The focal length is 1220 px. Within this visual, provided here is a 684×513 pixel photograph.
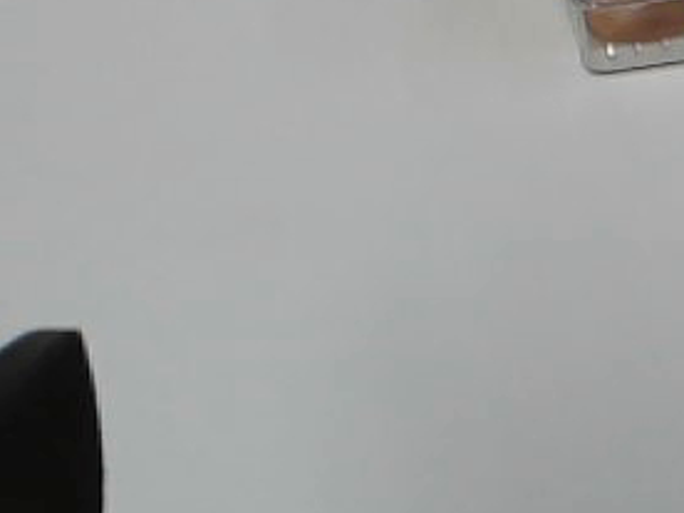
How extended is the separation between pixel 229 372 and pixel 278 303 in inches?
1.13

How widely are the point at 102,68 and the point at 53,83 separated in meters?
0.019

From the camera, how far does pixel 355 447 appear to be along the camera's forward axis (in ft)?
1.294

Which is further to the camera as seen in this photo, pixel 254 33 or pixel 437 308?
pixel 254 33

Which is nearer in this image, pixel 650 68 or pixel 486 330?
pixel 486 330

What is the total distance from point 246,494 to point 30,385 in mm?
288

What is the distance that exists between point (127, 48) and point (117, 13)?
0.83 inches

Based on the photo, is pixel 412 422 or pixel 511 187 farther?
pixel 511 187

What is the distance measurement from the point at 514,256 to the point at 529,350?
3.7 cm

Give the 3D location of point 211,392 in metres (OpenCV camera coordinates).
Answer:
(-0.041, 0.043, 0.413)

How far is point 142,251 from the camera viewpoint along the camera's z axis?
44.8cm

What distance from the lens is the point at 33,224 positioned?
0.462 metres

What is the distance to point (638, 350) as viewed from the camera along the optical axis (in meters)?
0.396

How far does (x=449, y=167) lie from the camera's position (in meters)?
0.448

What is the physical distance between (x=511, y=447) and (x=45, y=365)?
0.943 feet

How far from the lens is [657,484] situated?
1.219 feet

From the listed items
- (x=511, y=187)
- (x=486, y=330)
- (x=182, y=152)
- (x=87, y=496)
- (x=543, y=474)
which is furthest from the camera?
(x=182, y=152)

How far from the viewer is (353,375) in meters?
0.408

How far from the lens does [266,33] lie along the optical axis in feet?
1.636

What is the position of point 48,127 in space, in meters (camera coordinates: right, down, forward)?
(-0.111, -0.050, 0.487)

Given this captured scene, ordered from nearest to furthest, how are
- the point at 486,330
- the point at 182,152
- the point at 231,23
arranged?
the point at 486,330 < the point at 182,152 < the point at 231,23

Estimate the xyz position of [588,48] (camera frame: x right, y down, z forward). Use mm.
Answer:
(94, -79, 459)

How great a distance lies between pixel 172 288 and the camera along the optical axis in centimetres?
43.8
